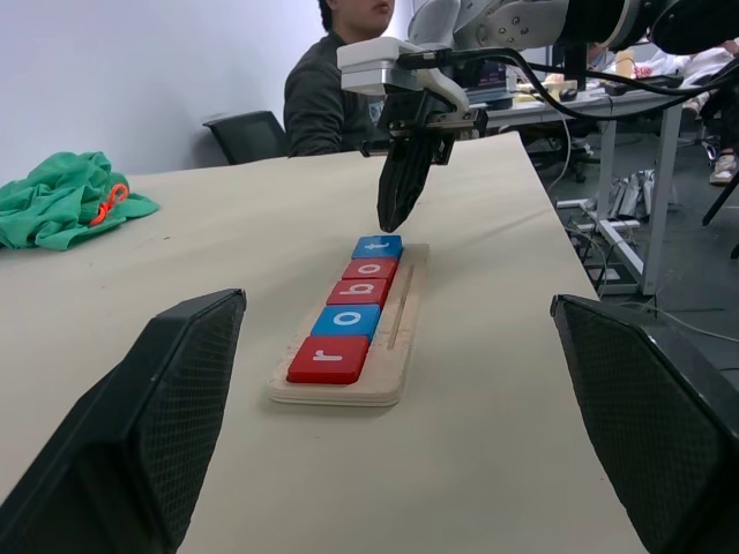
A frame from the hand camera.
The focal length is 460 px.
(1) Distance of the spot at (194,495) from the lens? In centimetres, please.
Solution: approximately 7.3 centimetres
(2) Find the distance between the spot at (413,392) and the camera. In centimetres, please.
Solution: approximately 20.2 centimetres
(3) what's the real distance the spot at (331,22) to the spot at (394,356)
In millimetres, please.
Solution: approximately 960 millimetres
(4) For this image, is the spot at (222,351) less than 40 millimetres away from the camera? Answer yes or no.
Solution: no
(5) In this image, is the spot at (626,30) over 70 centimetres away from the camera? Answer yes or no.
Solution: no
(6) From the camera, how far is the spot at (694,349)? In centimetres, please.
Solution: approximately 6.6 centimetres
